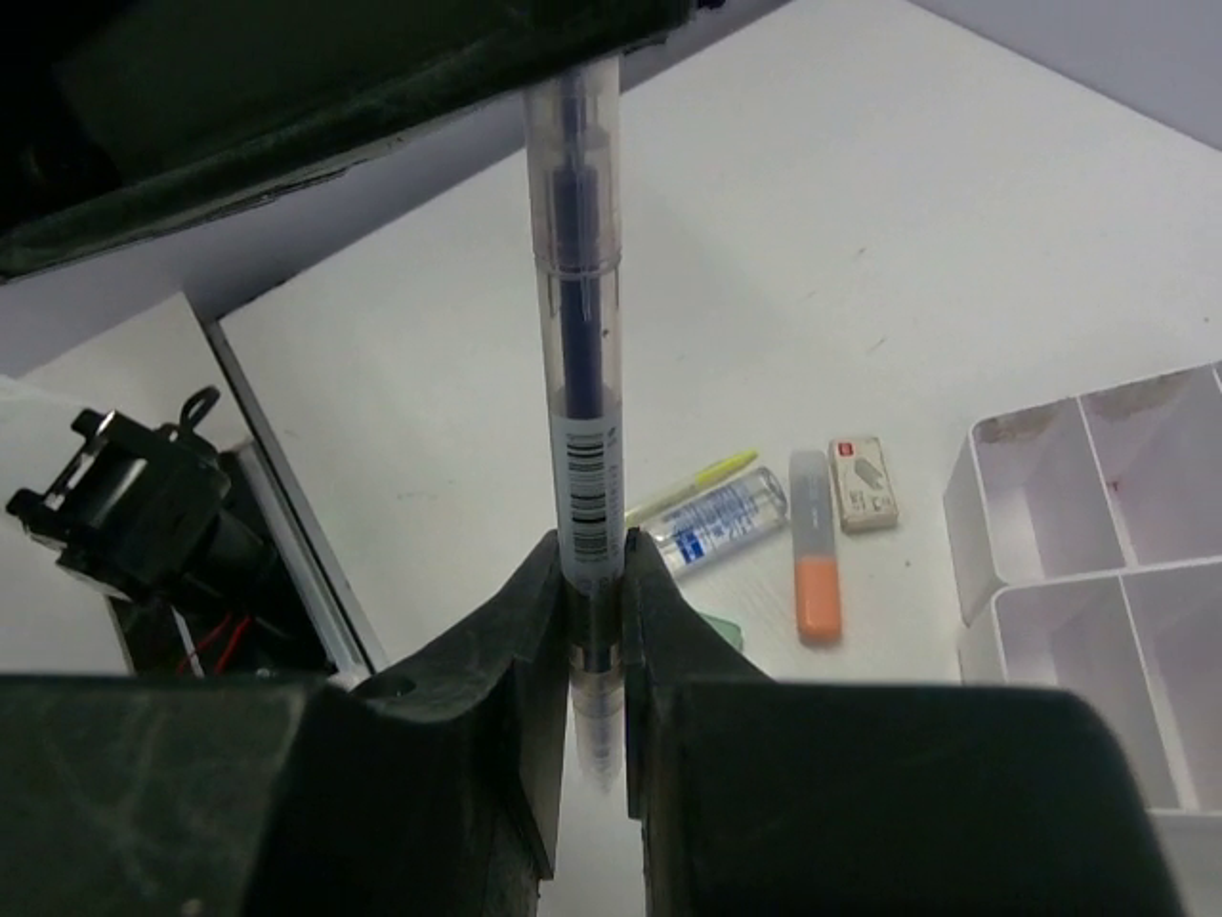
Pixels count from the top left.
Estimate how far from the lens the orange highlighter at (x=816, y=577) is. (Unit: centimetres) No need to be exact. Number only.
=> 42
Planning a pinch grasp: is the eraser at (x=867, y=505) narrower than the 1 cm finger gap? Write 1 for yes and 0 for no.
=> 0
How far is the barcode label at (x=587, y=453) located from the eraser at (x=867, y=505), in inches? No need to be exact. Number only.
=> 14
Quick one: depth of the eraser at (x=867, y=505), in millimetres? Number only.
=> 436
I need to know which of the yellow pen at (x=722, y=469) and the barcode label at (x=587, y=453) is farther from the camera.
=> yellow pen
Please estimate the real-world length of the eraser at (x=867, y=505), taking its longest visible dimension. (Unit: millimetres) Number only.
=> 56
